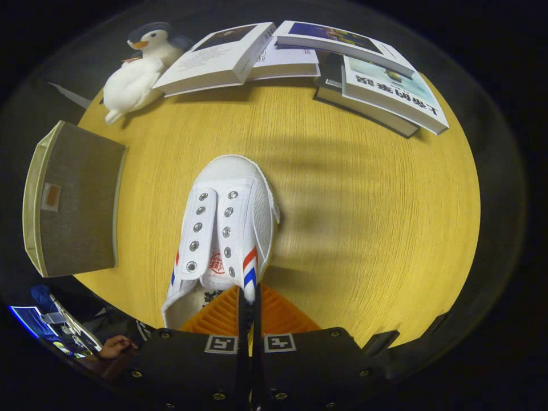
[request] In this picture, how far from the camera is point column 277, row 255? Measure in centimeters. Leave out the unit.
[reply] 23.2
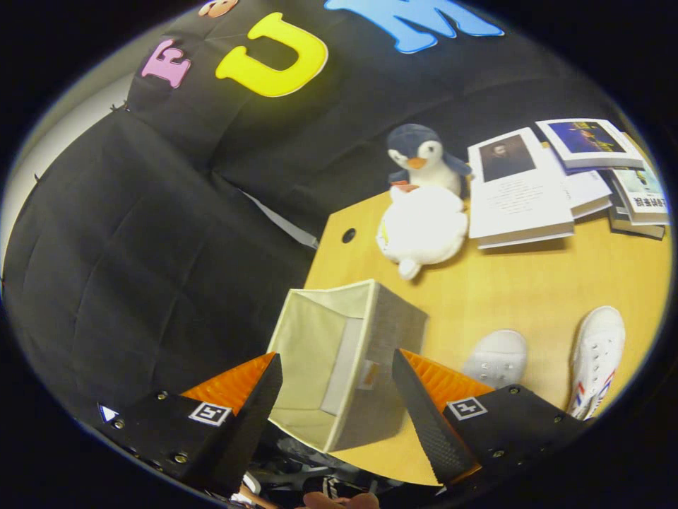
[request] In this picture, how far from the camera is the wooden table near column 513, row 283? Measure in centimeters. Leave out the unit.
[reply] 28.0
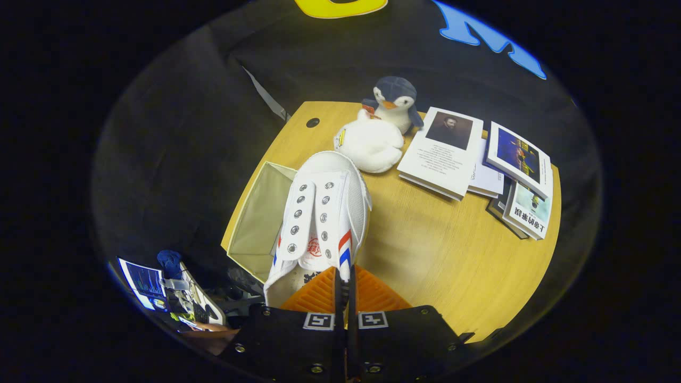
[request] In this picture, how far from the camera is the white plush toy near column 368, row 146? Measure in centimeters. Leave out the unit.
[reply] 38.6
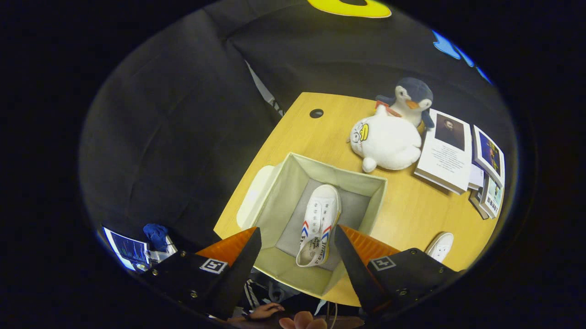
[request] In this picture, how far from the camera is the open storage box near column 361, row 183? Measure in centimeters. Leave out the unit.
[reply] 28.0
